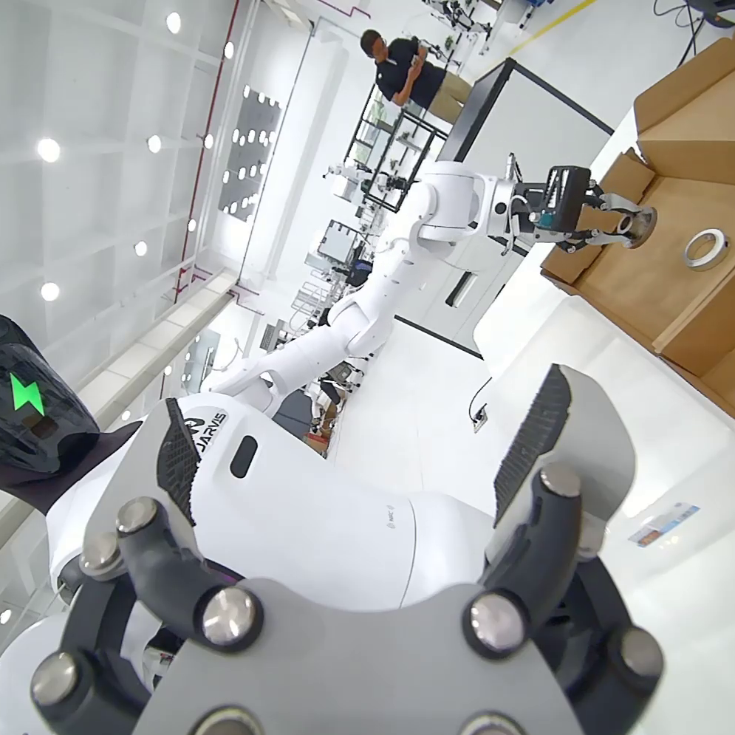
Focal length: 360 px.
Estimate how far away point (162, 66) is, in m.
4.716
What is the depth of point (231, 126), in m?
6.066
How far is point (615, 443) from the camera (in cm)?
7.8
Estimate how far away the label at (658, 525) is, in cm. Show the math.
Real size: about 6.7 cm
Opposite edges: (634, 542), (690, 504)
Apparent size = sqrt((690 - 634)^2 + (542 - 504)^2) = 68 px
Distance from the camera = focal length * real size / apparent size = 360 * 6.7 / 68 = 35.5 cm
